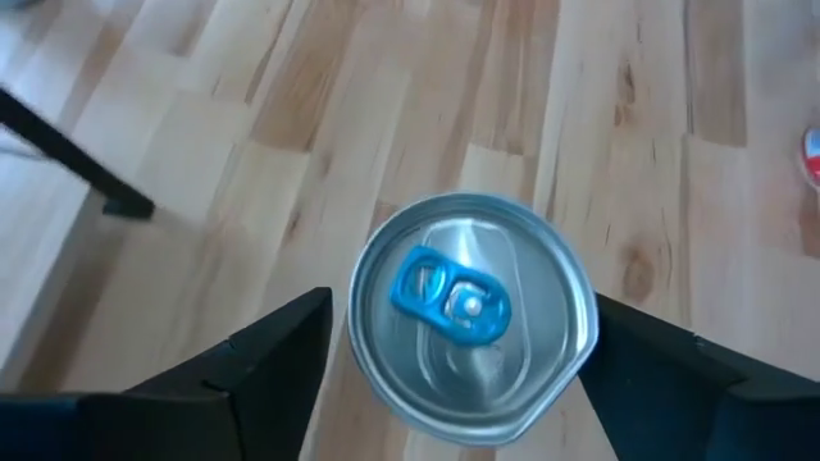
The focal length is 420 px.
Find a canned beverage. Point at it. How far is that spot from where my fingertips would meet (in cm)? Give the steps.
Where the fingertips would meet: at (451, 306), depth ~ 11.0 cm
Canned beverage: at (474, 319), depth ~ 8.9 cm
Forward = object depth - fingertip depth = 8.9 - 11.0 = -2.1 cm
Right of the fingertips ~ 0.3 cm
Down from the fingertips ~ -0.1 cm
Distance = sqrt(forward**2 + right**2 + down**2) = sqrt((-2.1)**2 + 0.3**2 + (-0.1)**2) = 2.1 cm
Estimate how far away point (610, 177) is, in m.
0.25
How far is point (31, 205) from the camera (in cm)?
17.5
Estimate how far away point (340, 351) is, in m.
0.21
